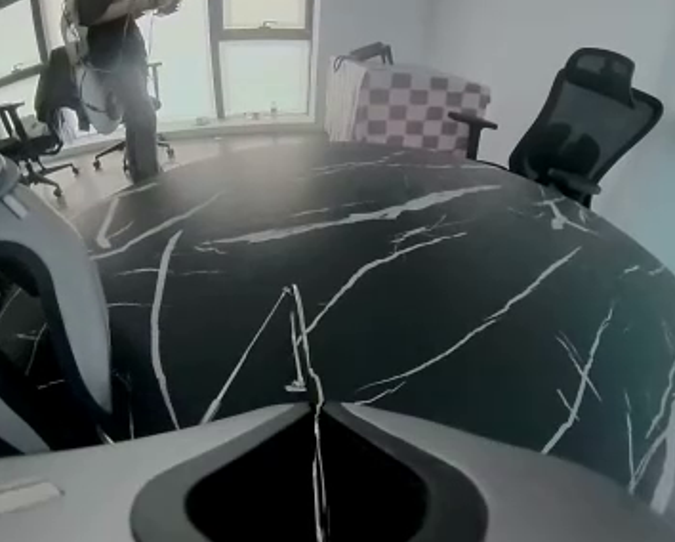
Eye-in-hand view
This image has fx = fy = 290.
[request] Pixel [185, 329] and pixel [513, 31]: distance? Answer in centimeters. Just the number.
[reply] 232.0
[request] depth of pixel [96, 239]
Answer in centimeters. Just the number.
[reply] 22.7
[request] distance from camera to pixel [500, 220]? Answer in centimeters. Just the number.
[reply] 30.7
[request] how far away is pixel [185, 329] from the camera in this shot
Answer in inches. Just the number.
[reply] 6.7
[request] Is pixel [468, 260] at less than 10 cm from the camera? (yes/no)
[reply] no
